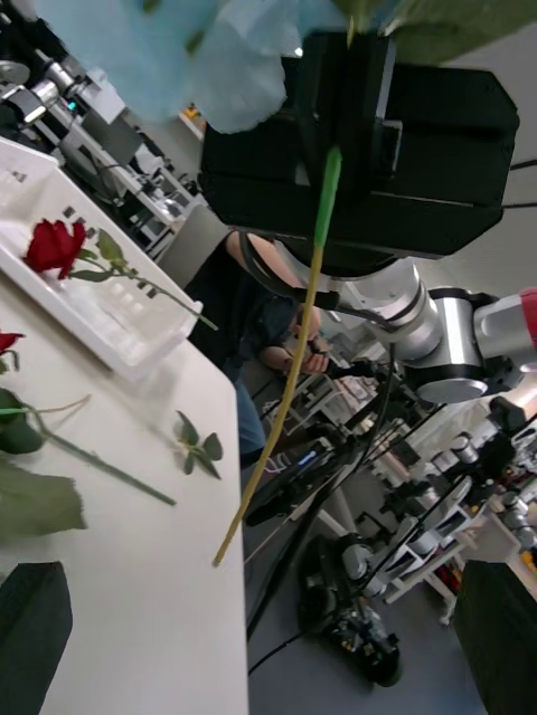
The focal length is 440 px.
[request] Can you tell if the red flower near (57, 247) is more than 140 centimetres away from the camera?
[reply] no
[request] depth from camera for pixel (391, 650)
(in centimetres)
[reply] 205.5
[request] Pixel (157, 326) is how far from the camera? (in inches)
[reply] 32.2
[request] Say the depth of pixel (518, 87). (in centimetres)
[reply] 268.6
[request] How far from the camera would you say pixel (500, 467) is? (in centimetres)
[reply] 207.1
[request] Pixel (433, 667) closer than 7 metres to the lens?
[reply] yes
